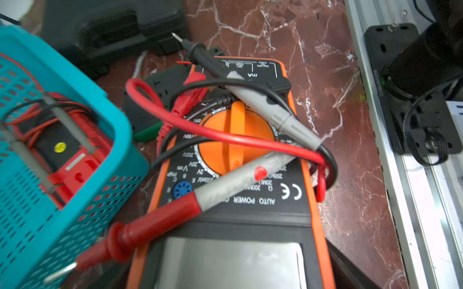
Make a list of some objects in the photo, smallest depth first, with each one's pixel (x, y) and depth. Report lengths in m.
- red test probe: [122, 239], 0.060 m
- orange digital multimeter: [269, 234], 0.068 m
- black plastic case: [92, 34], 0.267 m

